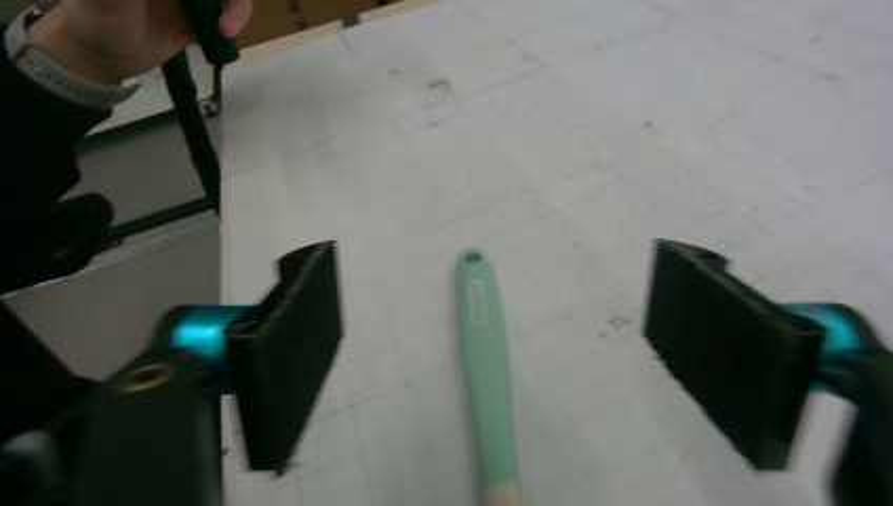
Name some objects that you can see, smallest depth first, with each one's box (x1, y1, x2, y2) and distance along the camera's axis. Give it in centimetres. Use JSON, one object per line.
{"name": "green spatula", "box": [459, 249, 522, 506], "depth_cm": 19.2}
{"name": "gray wristwatch", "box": [4, 6, 139, 110], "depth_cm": 28.0}

